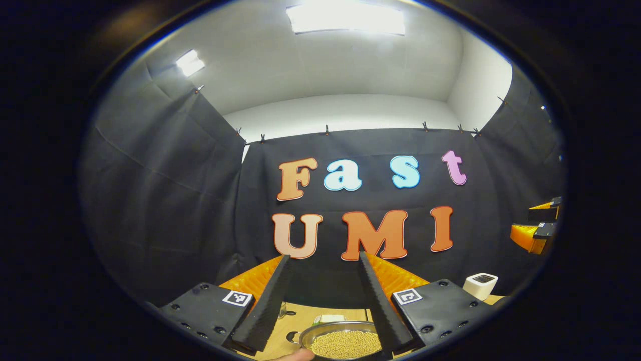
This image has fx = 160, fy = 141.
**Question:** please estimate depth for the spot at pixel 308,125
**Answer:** around 200.5 cm

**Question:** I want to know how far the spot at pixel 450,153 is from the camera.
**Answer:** around 81.7 cm

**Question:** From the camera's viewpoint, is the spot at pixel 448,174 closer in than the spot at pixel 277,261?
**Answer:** no

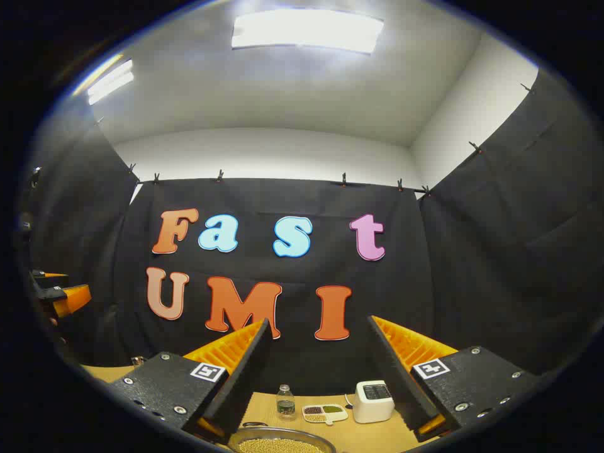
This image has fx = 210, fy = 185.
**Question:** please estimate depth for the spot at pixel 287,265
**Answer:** around 85.0 cm

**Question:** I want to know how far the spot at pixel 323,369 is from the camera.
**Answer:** around 64.4 cm

